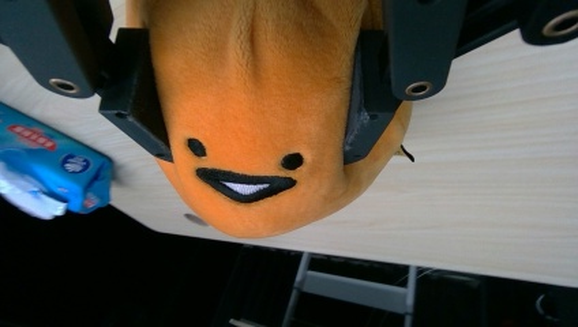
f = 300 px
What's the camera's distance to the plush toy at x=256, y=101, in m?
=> 0.074 m
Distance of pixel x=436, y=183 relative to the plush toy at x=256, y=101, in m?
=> 0.223 m
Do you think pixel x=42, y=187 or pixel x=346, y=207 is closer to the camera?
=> Pixel x=346, y=207
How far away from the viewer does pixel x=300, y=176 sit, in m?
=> 0.088 m
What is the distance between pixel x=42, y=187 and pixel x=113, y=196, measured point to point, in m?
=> 0.192 m
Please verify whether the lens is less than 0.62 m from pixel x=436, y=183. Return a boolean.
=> True
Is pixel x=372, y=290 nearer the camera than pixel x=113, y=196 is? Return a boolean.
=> False
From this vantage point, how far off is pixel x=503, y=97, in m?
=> 0.171 m
